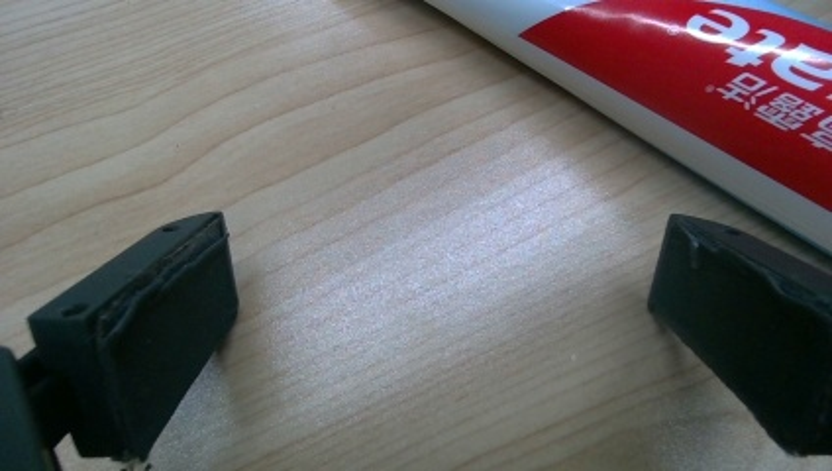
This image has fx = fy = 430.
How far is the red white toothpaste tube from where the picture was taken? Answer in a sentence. By my estimate, the red white toothpaste tube is 4 in from the camera.
